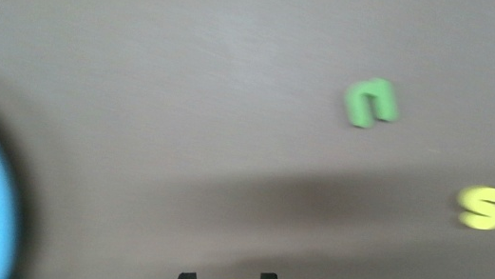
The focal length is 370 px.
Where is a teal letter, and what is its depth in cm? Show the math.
Location: (378, 90)
Endpoints: (347, 109), (393, 97)
Size in pixels = sqrt((393 - 347)^2 + (109 - 97)^2) = 48 px
Real size: about 2.7 cm
Distance from the camera = focal length * real size / size in pixels = 370 * 2.7 / 48 = 20.8 cm
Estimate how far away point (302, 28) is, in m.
0.213
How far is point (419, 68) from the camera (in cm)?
21.0
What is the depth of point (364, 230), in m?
0.221
